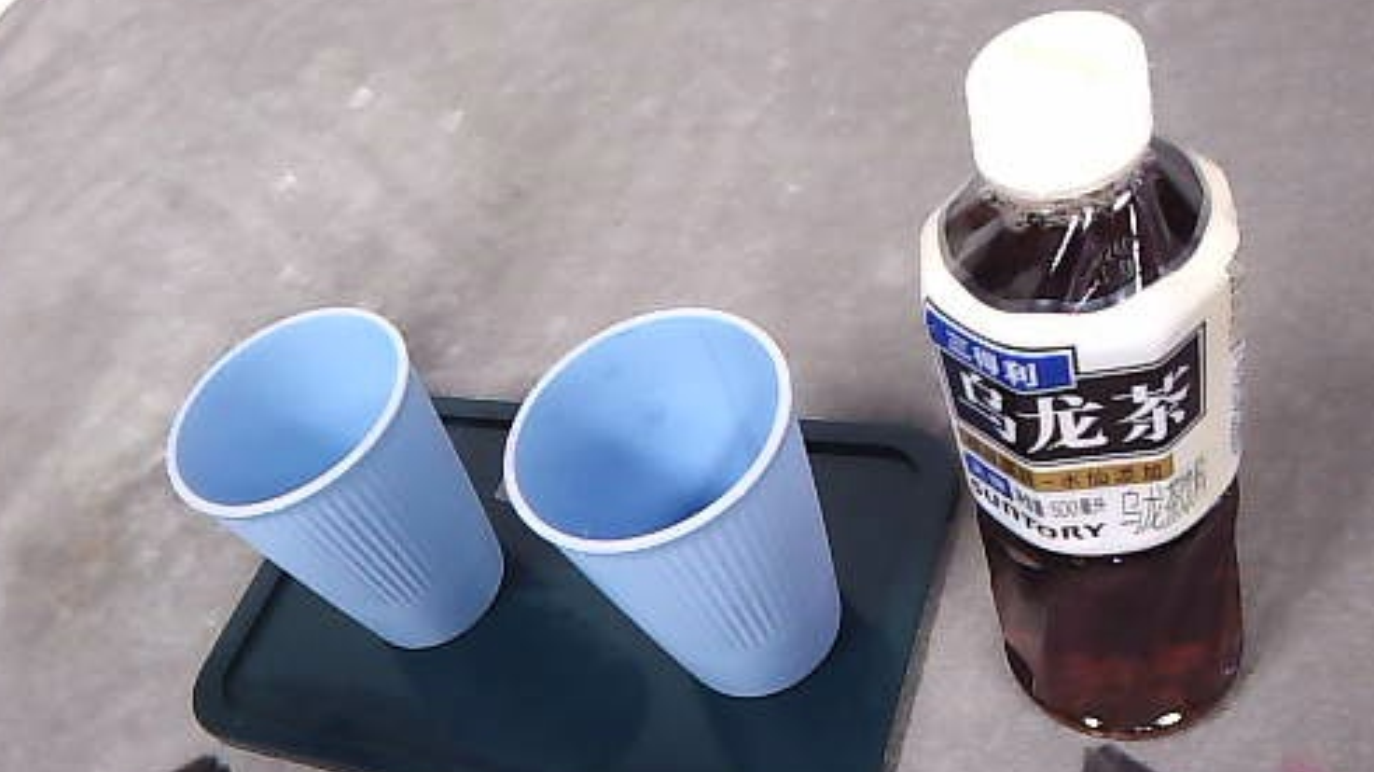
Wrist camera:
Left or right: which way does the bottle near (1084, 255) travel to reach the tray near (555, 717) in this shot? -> Left.
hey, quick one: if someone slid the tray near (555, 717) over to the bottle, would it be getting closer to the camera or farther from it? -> Closer.
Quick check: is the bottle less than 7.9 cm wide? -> Yep.
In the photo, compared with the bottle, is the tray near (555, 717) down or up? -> Down.
